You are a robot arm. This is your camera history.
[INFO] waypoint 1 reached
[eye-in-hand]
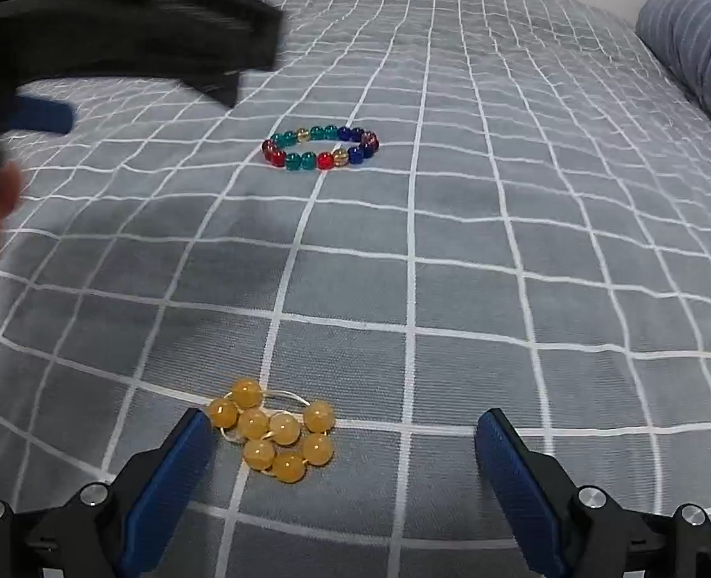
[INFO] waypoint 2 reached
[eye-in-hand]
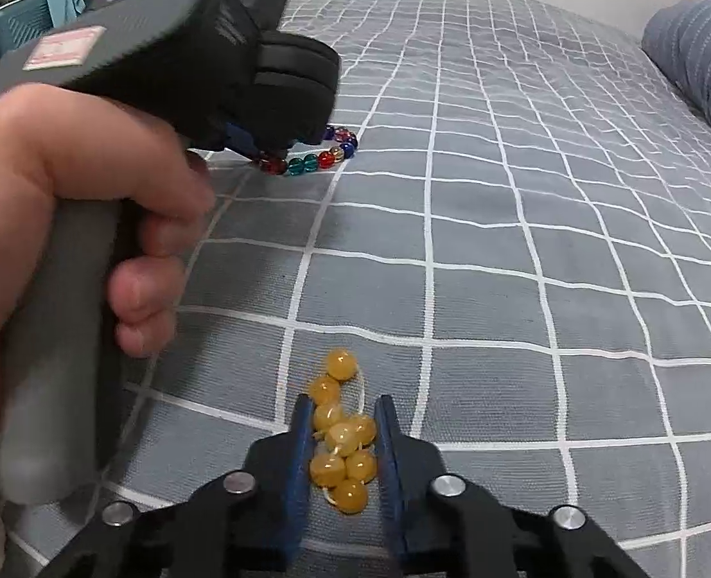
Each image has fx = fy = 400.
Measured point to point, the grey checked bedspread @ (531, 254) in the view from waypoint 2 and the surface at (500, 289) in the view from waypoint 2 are 1.2 inches apart.
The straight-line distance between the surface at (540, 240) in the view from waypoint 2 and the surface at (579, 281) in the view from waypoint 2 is 1.1 inches.
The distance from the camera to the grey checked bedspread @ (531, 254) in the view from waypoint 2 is 6.5 inches.
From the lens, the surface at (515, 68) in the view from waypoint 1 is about 16.0 inches away.
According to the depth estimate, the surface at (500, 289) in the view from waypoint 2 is 5.9 inches from the camera.
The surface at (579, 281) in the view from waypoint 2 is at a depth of 6.1 inches.
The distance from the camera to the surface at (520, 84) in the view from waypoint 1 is 14.3 inches.
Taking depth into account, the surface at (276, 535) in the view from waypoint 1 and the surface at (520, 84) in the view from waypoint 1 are 17.6 inches apart.
